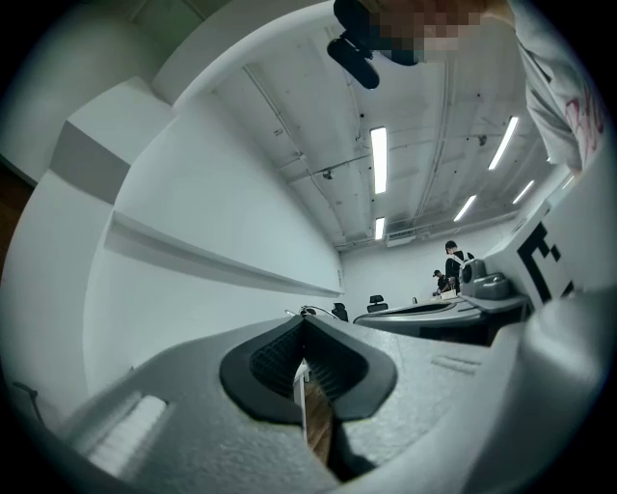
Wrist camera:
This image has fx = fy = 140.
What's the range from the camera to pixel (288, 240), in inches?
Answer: 74.7 in
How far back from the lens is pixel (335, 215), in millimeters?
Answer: 3297 mm
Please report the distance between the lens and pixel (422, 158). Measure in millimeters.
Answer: 2086 mm
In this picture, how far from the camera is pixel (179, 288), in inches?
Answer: 28.4 in
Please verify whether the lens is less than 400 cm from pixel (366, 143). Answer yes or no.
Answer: yes
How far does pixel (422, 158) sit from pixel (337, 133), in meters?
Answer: 1.805 m
